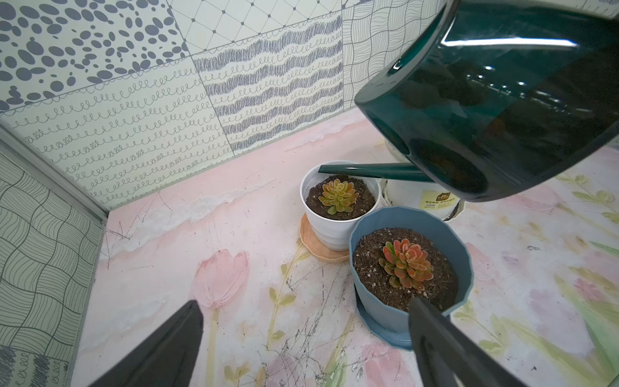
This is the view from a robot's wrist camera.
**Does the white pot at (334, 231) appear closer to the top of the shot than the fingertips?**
yes

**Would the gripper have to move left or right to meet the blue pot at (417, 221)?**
right

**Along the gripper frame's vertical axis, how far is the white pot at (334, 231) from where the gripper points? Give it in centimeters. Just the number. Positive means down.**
11.7

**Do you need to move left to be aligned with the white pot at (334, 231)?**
no

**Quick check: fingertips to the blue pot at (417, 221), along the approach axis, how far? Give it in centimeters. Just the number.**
19.0

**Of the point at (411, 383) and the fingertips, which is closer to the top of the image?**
the fingertips

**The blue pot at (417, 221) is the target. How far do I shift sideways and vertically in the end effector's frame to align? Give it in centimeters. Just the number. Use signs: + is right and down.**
15.8, 8.8

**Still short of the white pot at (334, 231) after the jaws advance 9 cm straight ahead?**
yes

